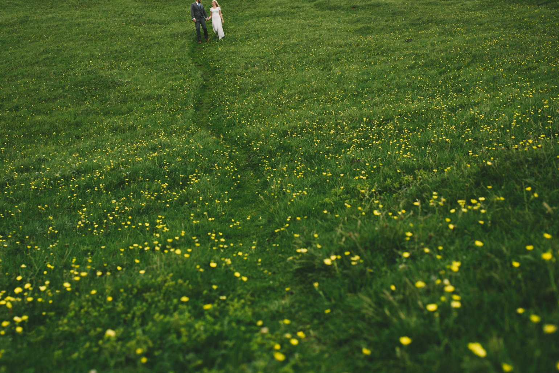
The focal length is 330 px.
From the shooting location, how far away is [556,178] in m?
5.30

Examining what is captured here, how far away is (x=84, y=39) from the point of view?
79.0ft

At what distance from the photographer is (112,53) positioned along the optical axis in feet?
71.4

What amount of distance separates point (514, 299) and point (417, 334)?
967 millimetres

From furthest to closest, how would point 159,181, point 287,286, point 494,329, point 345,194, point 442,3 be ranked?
point 442,3 → point 159,181 → point 345,194 → point 287,286 → point 494,329

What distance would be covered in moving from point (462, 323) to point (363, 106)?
10.6 metres

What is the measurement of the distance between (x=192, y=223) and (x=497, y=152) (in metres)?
5.98

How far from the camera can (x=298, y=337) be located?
3621 mm

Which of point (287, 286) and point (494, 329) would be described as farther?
point (287, 286)

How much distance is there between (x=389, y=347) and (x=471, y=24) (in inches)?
1007

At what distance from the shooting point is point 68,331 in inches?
142

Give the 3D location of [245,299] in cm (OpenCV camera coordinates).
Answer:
(-45, 141, 421)

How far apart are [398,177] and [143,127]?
34.4 feet

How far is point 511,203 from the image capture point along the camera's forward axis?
5106 mm

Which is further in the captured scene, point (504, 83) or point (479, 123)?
point (504, 83)

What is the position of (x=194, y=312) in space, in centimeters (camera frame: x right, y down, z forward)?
(-101, 148, 392)

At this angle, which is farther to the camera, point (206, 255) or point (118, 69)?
point (118, 69)

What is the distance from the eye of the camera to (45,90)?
16.9 m

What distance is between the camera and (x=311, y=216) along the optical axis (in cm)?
625

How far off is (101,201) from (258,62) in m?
14.6

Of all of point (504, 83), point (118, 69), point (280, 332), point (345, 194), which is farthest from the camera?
point (118, 69)

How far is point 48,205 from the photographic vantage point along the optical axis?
25.6 ft

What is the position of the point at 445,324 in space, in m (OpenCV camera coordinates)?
(1.48, 1.24, 3.16)
